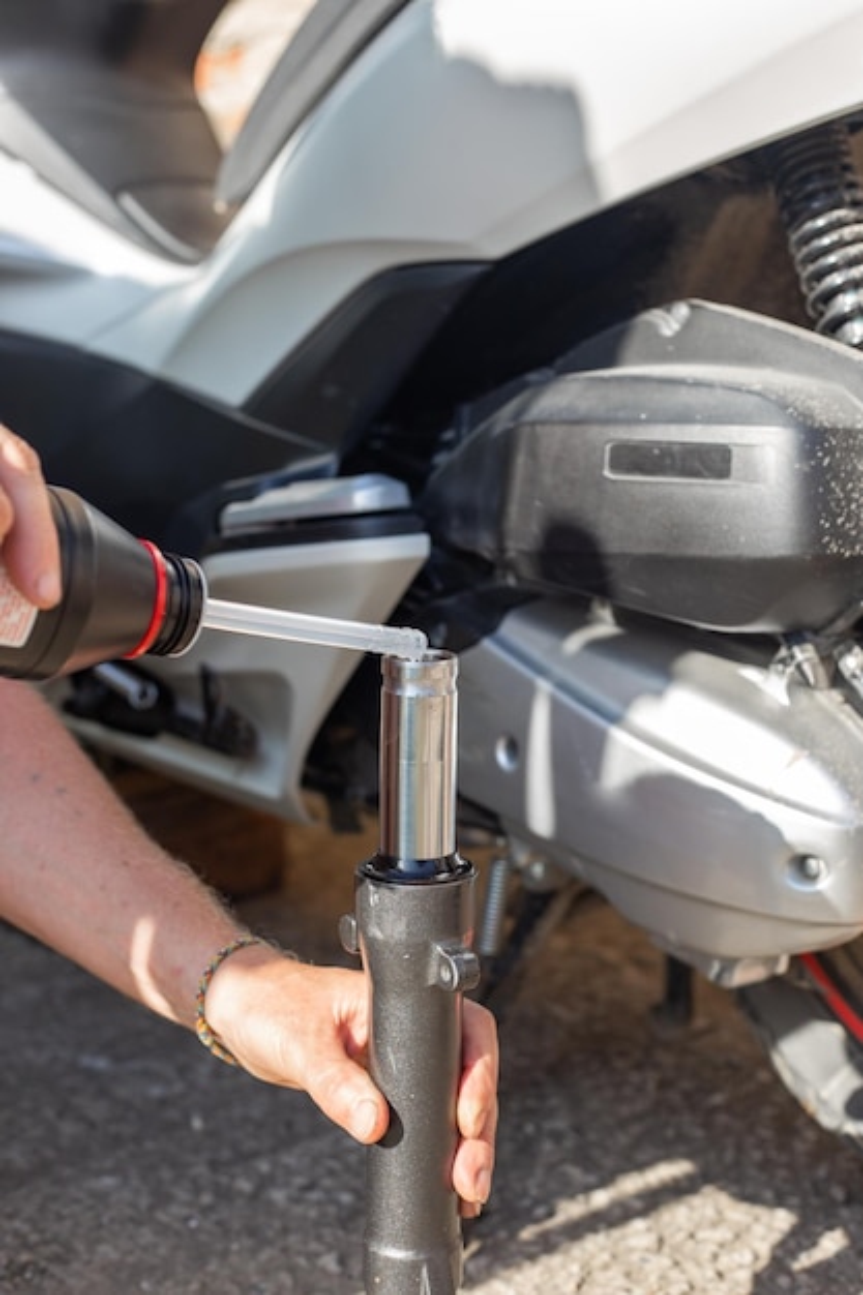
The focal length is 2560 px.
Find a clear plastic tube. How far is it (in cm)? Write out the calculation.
Pixel: (313, 629)
Edge pixels: (203, 613), (427, 646)
Span in the image = sqrt((427 - 203)^2 + (646 - 613)^2) = 226 px
Real span: about 8.9 cm
Distance = focal length * real span / span in the image = 2560 * 8.9 / 226 = 100.8 cm
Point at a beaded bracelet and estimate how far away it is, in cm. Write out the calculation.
Pixel: (201, 998)
Edge pixels: (205, 1047), (232, 940)
Span in the image = sqrt((232 - 205)^2 + (1047 - 940)^2) = 110 px
Real span: about 4.8 cm
Distance = focal length * real span / span in the image = 2560 * 4.8 / 110 = 111.7 cm
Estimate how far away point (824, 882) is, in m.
1.100
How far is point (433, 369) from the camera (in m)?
1.343
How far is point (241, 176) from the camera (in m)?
1.442
